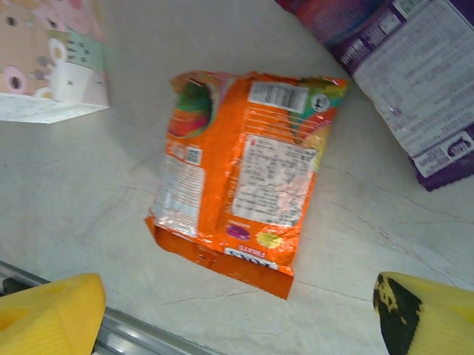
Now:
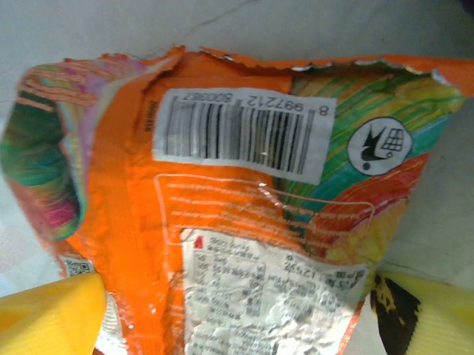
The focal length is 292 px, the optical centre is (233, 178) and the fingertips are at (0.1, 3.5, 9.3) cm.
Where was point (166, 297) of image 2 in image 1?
[229, 174]
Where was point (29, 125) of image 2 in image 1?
[192, 89]
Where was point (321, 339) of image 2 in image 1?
[297, 192]
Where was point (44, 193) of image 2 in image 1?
[195, 114]
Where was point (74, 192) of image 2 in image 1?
[210, 113]
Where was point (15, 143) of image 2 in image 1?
[186, 95]
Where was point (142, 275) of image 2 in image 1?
[224, 157]
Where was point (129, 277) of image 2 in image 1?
[218, 158]
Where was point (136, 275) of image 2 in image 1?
[222, 157]
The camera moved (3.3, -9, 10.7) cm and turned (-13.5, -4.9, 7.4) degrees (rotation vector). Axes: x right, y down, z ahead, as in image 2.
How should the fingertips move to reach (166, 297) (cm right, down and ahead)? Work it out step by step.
Same point in image 1: (229, 174)
Lens distortion: small
With the camera's turn undone = (229, 174) rotated by (13.5, 4.9, -7.4) degrees = (249, 103)
Parallax in y = 103 - 297 = -194 px
Pixels from centre = 103 - 178 = -75 px
Depth = (focal length * move down - pixels from centre * move ahead) / parallax = (292 * (-9) - (-75) * 10.7) / (-194) = (-2628 - (-802.5)) / (-194) = -1825.5 / (-194) = 9.4 cm
Right of the camera = (x - centre x) * depth / focal length = (166 - 233) * 9.4 / 292 = -2.2 cm
Down from the camera = (y - centre y) * depth / focal length = (297 - 178) * 9.4 / 292 = 3.8 cm
Offset = (right, down, depth) - fingertips = (-2.2, 3.8, 9.4) - (0.1, 3.5, 9.3) = (-2.3, 0.3, 0.1) cm
Would the fingertips close on that exact spot? maybe
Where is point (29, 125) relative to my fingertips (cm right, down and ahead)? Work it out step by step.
Same point in image 1: (192, 89)
Lens distortion: small
With the camera's turn undone = (192, 89) rotated by (13.5, 4.9, -7.4) degrees = (197, 13)
Parallax in x = 197 - 29 = 168 px
Pixels from centre = 197 - 233 = -36 px
Depth = (focal length * move right - pixels from centre * move ahead) / parallax = (292 * 3.3 - (-36) * 10.7) / 168 = (963.6 - (-385.2)) / 168 = 1348.8 / 168 = 8.0 cm
Right of the camera = (x - centre x) * depth / focal length = (29 - 233) * 8.0 / 292 = -5.6 cm
Down from the camera = (y - centre y) * depth / focal length = (125 - 178) * 8.0 / 292 = -1.5 cm
Offset = (right, down, depth) - fingertips = (-5.6, -1.5, 8.0) - (0.1, 3.5, 9.3) = (-5.7, -5.0, -1.3) cm
Would the fingertips close on that exact spot? no
